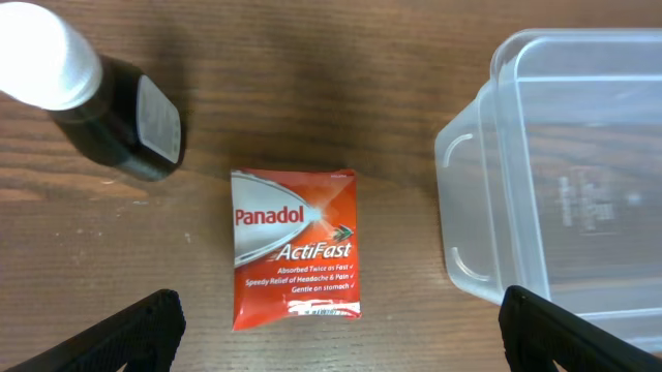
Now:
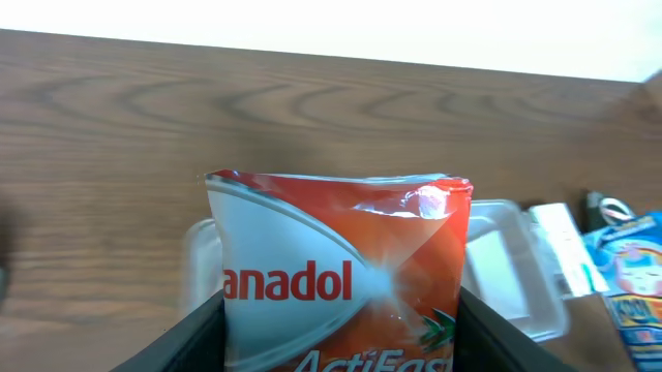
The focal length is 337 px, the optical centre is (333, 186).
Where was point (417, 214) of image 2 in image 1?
moved
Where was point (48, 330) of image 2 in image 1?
hidden
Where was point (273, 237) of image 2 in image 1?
moved
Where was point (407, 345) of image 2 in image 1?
moved
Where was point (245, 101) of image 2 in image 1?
out of view
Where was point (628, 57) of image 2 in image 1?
out of view
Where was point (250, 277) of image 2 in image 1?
moved
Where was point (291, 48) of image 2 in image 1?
out of view
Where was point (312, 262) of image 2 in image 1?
moved
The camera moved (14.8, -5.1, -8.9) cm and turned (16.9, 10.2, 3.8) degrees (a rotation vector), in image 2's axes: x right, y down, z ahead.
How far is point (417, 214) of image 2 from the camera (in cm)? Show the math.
Same point in image 1: it moved, so can't triangulate
Estimated depth ≈ 8.0 cm
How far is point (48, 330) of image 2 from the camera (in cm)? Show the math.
Same point in image 1: hidden, so can't triangulate
Estimated depth ≈ 27.9 cm
